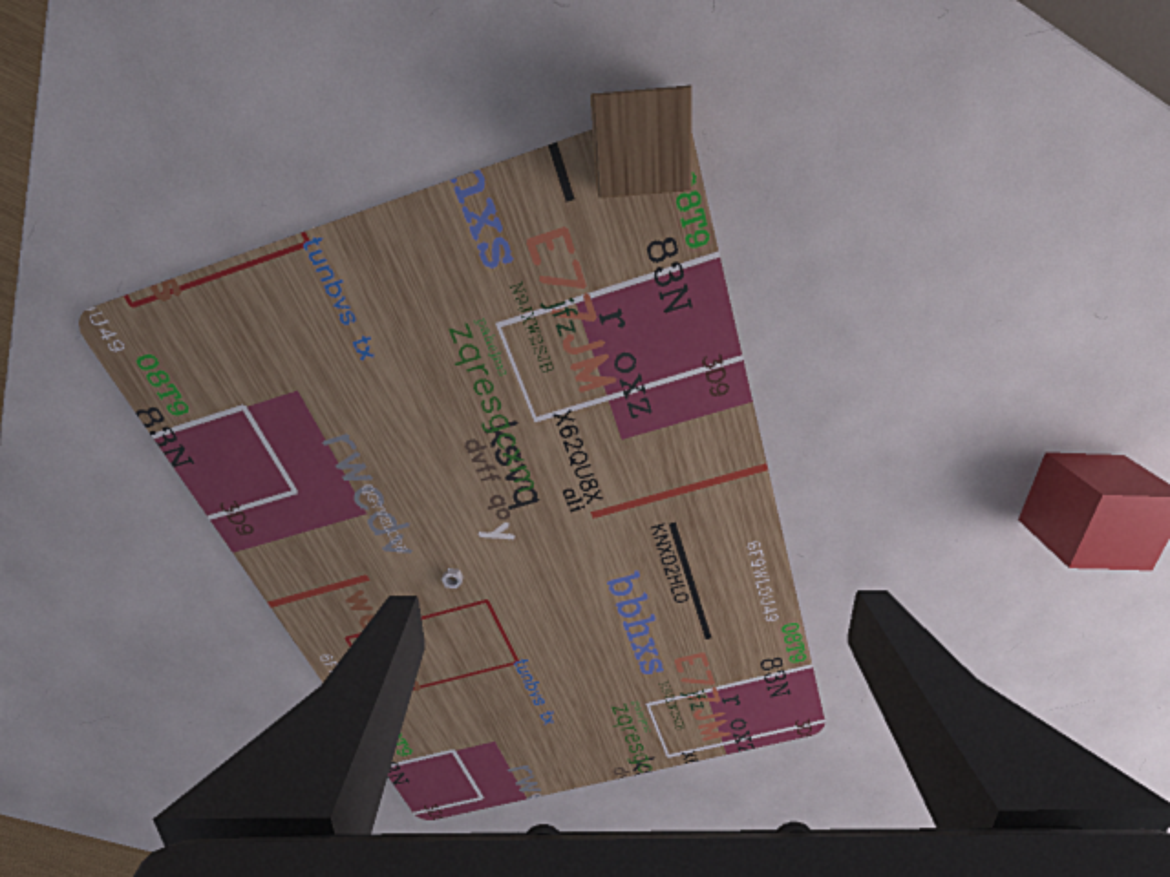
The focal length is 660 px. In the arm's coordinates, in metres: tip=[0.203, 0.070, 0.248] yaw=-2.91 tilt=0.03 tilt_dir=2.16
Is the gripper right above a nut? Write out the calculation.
Nut: pixel (452, 581)
Spot straight below the gripper: (604, 351)
Offset right in the image ~ -0.084 m
Offset up in the image ~ -0.131 m
Image right, in the arm's axes = (cos(yaw), sin(yaw)) = (cos(-2.91), sin(-2.91)) = (-0.973, -0.230)
Image up, in the arm's axes = (-sin(yaw), cos(yaw)) = (0.230, -0.973)
Move = offset right * image right + offset up * image up = -0.084 * (-0.973, -0.230) + (-0.131) * (0.230, -0.973) = (0.052, 0.147) m
Target = tip + move = (0.203, 0.070) + (0.052, 0.147) = (0.255, 0.217) m
Distance to move = sqrt(0.052**2 + 0.147**2) = 0.156 m
Lined up (within 0.02 m)? 0.156 >= 0.02, so no
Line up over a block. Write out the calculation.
Block: pixel (642, 141)
Spot straight below the gripper: (604, 351)
Offset right in the image ~ 0.013 m
Offset up in the image ~ 0.091 m
Image right, in the arm's axes = (cos(yaw), sin(yaw)) = (cos(-2.91), sin(-2.91)) = (-0.973, -0.230)
Image up, in the arm's axes = (-sin(yaw), cos(yaw)) = (0.230, -0.973)
Move = offset right * image right + offset up * image up = 0.013 * (-0.973, -0.230) + 0.091 * (0.230, -0.973) = (0.008, -0.092) m
Target = tip + move = (0.203, 0.070) + (0.008, -0.092) = (0.211, -0.022) m
Distance to move = sqrt(0.008**2 + (-0.092)**2) = 0.092 m
Already lined up (within 0.02 m)? 0.092 >= 0.02, so no
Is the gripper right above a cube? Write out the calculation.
Cube: pixel (1099, 512)
Spot straight below the gripper: (604, 351)
Offset right in the image ~ 0.226 m
Offset up in the image ~ -0.069 m
Image right, in the arm's axes = (cos(yaw), sin(yaw)) = (cos(-2.91), sin(-2.91)) = (-0.973, -0.230)
Image up, in the arm's axes = (-sin(yaw), cos(yaw)) = (0.230, -0.973)
Move = offset right * image right + offset up * image up = 0.226 * (-0.973, -0.230) + (-0.069) * (0.230, -0.973) = (-0.236, 0.015) m
Target = tip + move = (0.203, 0.070) + (-0.236, 0.015) = (-0.033, 0.085) m
Distance to move = sqrt((-0.236)**2 + 0.015**2) = 0.236 m
Lined up (within 0.02 m)? 0.236 >= 0.02, so no
